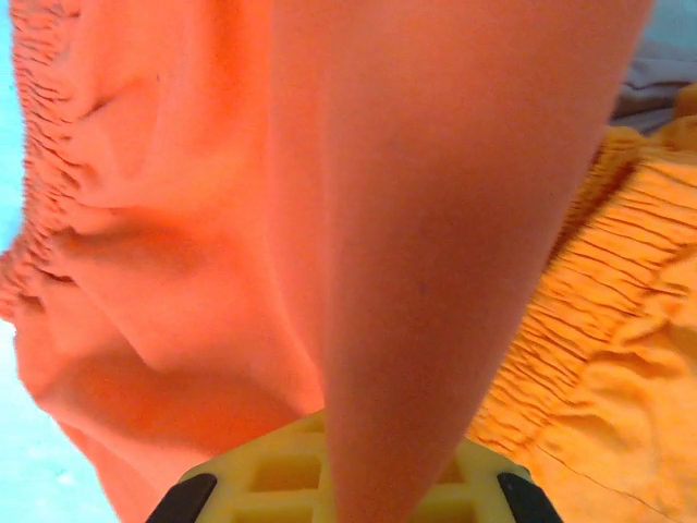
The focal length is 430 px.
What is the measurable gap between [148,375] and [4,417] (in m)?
0.132

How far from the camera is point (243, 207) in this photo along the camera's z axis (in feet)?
0.609

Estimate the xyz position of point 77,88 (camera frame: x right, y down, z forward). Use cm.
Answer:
(-12.2, -8.0, 19.1)

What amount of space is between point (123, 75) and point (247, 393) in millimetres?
153

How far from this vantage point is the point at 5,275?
23.0 centimetres

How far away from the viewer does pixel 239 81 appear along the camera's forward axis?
0.165 meters

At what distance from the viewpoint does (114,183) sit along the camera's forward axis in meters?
0.195

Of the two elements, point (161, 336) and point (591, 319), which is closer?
point (591, 319)

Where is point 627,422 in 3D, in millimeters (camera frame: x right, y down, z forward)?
(128, 71, 194)

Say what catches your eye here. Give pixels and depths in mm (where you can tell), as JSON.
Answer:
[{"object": "orange shorts", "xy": [610, 361], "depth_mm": 184}, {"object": "pinched cloth", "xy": [425, 218]}]

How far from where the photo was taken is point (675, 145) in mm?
171

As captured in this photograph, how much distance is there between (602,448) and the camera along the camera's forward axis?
19.4 cm

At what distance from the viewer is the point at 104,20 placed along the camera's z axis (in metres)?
0.177

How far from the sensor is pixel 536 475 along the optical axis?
197mm

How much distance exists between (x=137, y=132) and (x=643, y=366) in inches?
9.53

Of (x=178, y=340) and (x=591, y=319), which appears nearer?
(x=591, y=319)

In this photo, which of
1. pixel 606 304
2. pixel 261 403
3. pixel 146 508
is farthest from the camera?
pixel 146 508

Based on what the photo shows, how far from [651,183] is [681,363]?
0.082m
